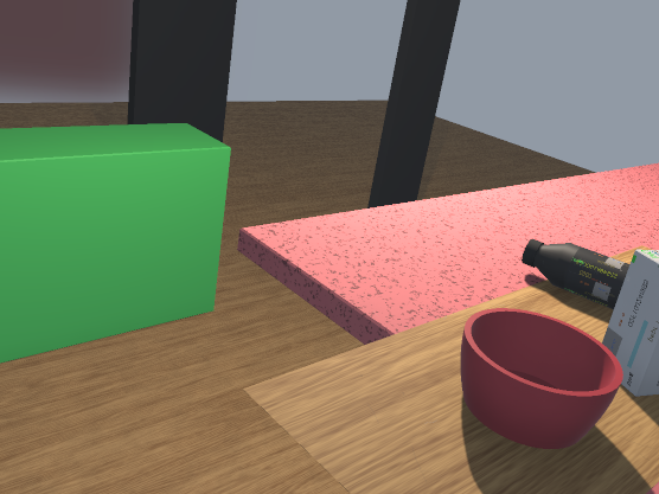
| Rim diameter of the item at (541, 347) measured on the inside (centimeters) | 10.4 |
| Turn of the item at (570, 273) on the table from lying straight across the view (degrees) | 38 |
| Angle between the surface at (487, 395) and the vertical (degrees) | 11 |
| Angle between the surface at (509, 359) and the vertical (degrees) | 17 |
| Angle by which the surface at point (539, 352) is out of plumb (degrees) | 13 |
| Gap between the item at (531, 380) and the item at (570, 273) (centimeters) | 17.4 |
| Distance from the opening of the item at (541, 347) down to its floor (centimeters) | 4.9 |
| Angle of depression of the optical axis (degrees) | 23 |
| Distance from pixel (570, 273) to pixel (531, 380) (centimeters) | 20.2 |
